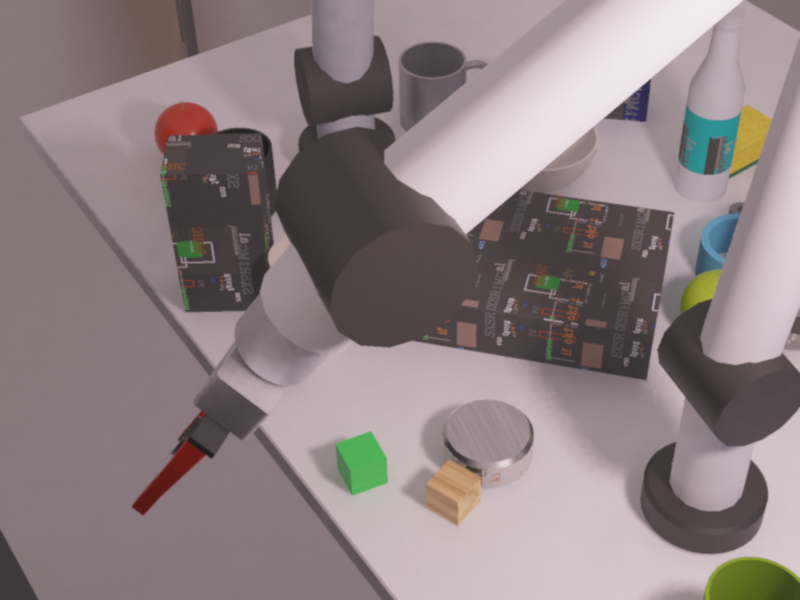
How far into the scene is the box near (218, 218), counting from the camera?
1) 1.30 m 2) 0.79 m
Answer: 1) 1.30 m
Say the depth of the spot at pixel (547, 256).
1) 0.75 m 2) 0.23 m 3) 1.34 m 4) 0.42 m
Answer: 3) 1.34 m
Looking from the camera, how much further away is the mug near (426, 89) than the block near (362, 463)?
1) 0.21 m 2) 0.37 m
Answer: 2) 0.37 m
